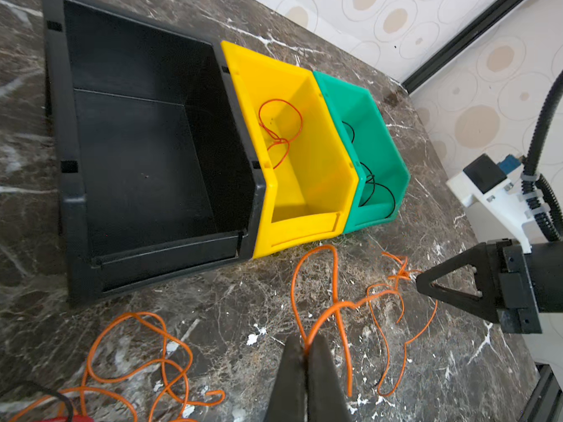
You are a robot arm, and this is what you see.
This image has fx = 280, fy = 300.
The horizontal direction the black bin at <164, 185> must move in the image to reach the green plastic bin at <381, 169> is right.
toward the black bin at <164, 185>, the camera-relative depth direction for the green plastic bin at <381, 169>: closer
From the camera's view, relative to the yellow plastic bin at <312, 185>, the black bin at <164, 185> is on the left.
